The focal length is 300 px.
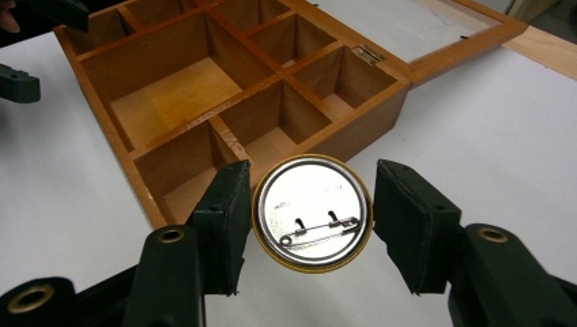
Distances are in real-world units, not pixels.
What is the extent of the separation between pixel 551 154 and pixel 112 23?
41.1 centimetres

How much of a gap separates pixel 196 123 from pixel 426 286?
16.7 centimetres

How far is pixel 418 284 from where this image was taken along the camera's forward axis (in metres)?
0.072

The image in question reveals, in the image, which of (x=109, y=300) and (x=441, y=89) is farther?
(x=441, y=89)

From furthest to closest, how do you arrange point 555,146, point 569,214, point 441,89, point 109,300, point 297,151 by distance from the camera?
point 441,89, point 555,146, point 569,214, point 297,151, point 109,300

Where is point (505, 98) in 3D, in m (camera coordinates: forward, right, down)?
(0.265, 0.197, -0.059)

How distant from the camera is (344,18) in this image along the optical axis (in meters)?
0.347

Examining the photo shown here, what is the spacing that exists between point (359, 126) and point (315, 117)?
32 millimetres

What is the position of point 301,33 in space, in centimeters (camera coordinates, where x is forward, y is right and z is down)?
(27.6, 1.3, -12.3)

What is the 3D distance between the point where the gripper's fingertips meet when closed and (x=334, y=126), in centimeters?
8.7

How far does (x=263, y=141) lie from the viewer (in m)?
0.247

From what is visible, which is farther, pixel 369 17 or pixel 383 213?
pixel 369 17

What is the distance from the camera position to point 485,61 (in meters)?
0.294

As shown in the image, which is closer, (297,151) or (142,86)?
(297,151)

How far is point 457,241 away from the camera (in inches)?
2.63

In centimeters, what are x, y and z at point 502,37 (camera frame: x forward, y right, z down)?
(27.7, 20.4, -12.0)

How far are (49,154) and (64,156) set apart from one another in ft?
0.046

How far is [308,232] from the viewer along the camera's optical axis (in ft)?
0.289

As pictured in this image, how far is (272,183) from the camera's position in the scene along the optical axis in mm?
94

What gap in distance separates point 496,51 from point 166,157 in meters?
0.333

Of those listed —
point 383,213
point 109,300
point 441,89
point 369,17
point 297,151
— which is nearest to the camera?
point 109,300

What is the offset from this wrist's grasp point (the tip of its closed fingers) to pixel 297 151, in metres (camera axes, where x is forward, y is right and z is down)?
(0.067, -0.003, -0.016)

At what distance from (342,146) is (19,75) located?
218mm

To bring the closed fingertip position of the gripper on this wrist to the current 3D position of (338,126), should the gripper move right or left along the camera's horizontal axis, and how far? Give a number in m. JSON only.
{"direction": "right", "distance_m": 0.024}

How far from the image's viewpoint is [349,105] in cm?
26.7

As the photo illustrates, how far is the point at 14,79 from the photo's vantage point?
18.7 centimetres

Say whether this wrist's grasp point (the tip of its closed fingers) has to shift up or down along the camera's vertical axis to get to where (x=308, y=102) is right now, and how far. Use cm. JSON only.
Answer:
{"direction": "up", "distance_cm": 5.1}
